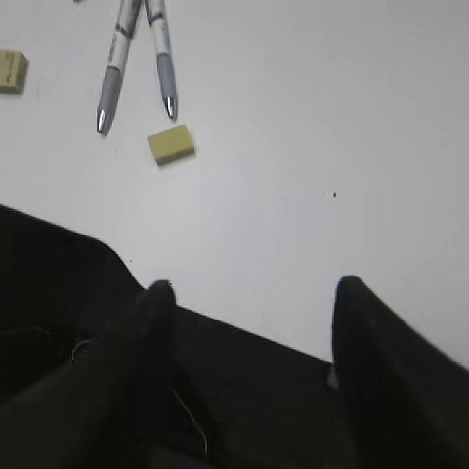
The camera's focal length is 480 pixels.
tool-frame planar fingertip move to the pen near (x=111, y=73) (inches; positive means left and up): [4, 1]
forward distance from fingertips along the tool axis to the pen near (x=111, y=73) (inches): 11
